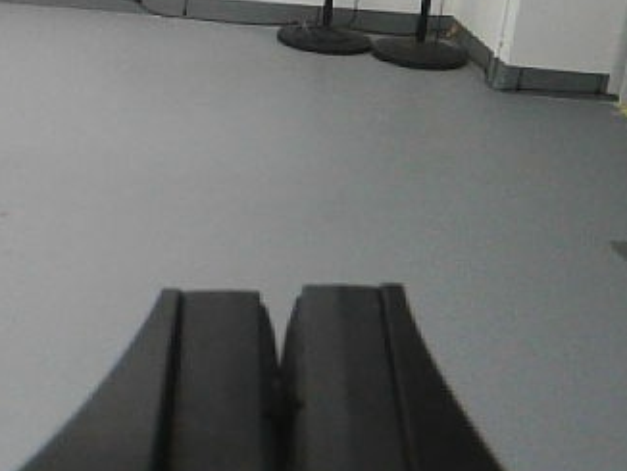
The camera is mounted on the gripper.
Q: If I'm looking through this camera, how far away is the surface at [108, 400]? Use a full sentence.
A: From the lens, the surface at [108, 400] is about 0.11 meters away.
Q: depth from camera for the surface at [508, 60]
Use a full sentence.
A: Measured from the camera, the surface at [508, 60] is 3.49 meters away.
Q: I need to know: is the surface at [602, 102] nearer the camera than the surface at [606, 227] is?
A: Nope
